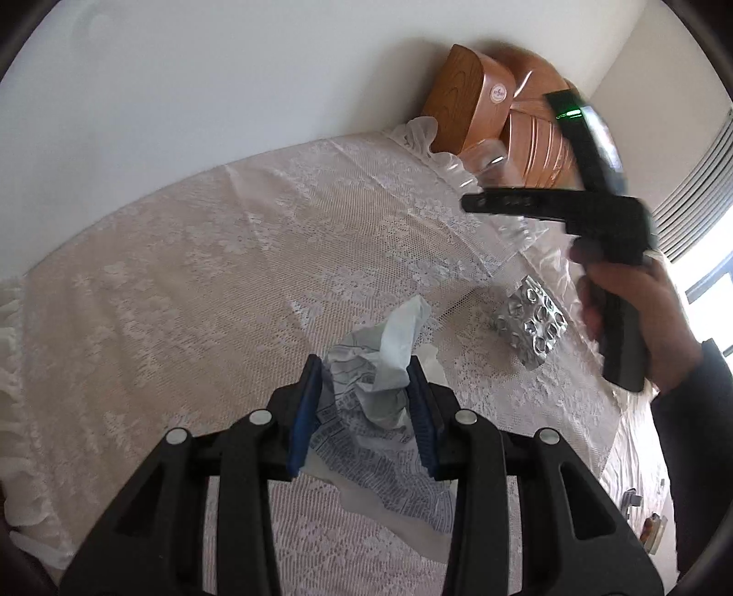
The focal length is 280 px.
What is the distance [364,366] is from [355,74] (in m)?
0.371

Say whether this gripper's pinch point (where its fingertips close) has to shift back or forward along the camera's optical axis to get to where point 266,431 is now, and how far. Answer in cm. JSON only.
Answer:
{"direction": "back", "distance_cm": 6.1}

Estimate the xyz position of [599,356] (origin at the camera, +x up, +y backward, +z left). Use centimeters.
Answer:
(-7.8, -27.5, -32.4)

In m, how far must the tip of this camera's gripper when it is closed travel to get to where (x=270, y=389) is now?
0.083

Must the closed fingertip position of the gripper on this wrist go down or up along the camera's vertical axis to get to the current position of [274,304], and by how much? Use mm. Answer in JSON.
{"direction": "up", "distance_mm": 31}

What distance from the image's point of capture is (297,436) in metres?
0.072

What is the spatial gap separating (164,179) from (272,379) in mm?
260

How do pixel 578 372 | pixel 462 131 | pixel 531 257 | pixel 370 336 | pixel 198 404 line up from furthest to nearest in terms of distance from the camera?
pixel 462 131 → pixel 531 257 → pixel 578 372 → pixel 198 404 → pixel 370 336

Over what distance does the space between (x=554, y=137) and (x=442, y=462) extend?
95.1cm

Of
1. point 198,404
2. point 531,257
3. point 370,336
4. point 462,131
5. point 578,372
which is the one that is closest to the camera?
point 370,336

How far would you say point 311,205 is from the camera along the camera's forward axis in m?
0.279

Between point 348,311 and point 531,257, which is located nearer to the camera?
point 348,311

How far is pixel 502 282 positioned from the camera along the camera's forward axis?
290 millimetres

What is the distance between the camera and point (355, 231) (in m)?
0.273

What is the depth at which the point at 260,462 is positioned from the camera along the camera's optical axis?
0.060 meters

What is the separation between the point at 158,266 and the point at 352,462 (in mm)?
221

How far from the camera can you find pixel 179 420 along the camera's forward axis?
150mm

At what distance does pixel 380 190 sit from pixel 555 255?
0.268 meters

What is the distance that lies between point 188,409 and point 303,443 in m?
0.133

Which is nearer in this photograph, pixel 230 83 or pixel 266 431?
pixel 266 431

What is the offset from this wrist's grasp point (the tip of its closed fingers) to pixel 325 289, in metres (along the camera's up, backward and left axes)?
(0.043, -0.100, 0.029)

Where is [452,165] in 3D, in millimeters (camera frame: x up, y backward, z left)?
(203, -379, -139)

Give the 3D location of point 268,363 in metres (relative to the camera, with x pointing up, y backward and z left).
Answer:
(-0.045, -0.189, 0.065)

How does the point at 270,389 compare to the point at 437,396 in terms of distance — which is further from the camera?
the point at 270,389

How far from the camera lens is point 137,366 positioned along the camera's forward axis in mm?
156

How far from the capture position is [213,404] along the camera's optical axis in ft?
0.536

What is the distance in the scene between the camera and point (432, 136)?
387 mm
